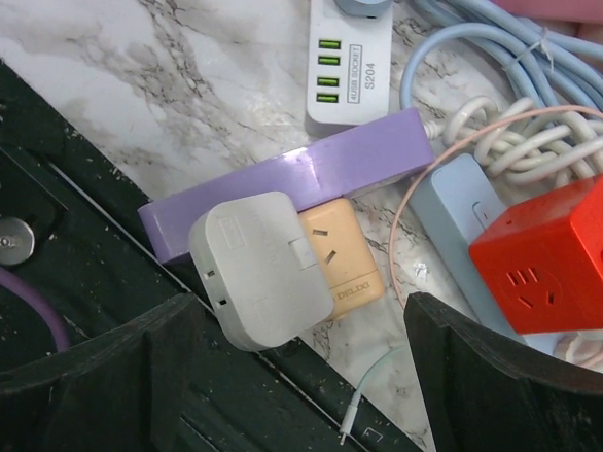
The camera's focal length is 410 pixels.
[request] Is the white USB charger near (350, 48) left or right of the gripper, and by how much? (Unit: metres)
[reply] Right by 0.025 metres
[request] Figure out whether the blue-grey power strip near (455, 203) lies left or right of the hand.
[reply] Right
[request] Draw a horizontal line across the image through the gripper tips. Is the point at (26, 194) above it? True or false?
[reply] True
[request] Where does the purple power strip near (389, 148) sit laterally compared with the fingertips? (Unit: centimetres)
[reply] Right by 4.3 centimetres
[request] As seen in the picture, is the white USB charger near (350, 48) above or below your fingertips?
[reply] Above
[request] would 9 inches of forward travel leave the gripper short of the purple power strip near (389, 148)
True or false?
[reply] False
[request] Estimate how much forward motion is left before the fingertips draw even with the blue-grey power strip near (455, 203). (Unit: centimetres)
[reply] 8.7 centimetres
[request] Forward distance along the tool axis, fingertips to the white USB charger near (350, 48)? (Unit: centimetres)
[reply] 15.8 centimetres
